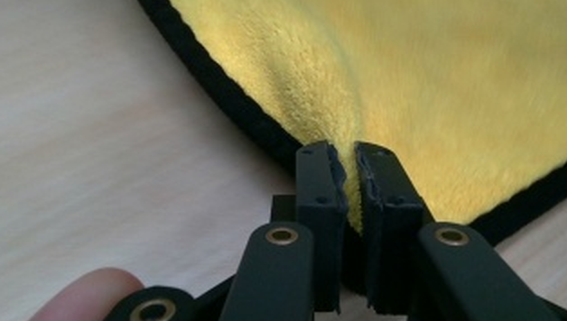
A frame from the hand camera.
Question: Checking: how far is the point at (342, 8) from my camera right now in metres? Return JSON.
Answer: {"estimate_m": 0.166}

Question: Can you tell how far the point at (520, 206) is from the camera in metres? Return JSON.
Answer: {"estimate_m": 0.113}

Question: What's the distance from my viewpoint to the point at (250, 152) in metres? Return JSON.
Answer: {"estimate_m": 0.132}

